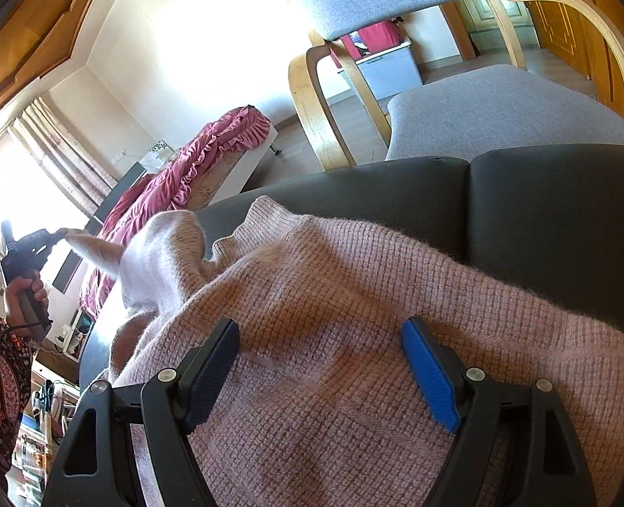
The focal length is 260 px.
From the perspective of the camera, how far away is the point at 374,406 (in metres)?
0.089

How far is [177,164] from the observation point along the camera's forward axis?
1.250 meters

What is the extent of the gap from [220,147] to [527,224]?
1.564m

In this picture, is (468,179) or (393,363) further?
(468,179)

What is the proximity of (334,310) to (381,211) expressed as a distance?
0.096 metres

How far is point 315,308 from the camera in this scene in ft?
0.381

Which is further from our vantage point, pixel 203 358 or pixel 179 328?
pixel 179 328

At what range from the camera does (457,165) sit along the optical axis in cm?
16.9

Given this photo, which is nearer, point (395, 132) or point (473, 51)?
point (395, 132)

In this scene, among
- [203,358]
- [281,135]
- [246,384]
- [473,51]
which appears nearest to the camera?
[203,358]

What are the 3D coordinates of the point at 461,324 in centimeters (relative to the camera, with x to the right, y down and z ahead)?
(6.6, 3.2, 10.0)

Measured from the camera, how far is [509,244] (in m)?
0.113

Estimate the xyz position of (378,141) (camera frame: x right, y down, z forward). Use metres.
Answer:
(0.352, -0.591, 1.272)

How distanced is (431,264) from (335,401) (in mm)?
77

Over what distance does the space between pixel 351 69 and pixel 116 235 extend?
1376 millimetres

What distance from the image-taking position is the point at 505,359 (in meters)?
0.080

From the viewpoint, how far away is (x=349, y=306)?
11.5 centimetres

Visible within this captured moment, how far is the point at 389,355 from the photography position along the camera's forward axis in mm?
101

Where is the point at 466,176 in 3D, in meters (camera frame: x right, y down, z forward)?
(0.111, -0.055, 0.159)

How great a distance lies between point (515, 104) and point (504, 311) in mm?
348

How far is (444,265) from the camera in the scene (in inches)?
4.53

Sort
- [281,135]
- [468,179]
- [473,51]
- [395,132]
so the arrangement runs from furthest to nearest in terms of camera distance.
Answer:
[281,135]
[473,51]
[395,132]
[468,179]

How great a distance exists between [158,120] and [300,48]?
2.012 m
